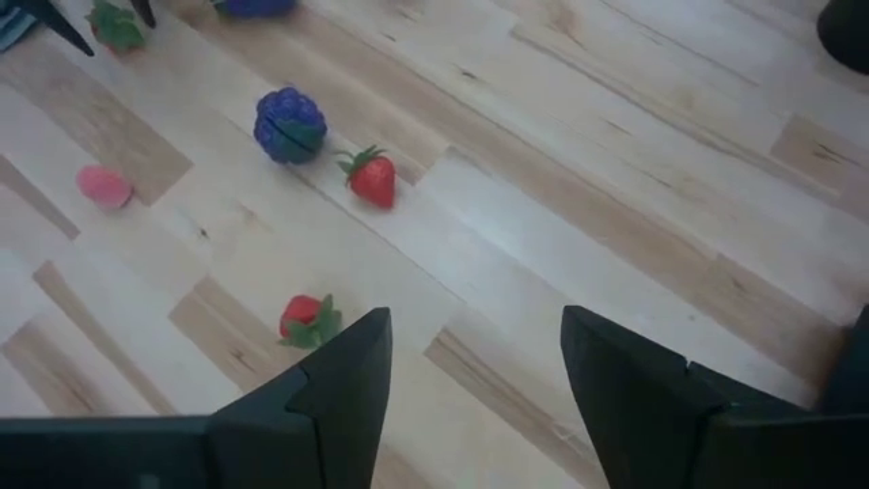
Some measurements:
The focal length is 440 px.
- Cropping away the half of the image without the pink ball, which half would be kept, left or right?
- Left.
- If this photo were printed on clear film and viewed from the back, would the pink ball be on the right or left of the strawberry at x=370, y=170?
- Right.
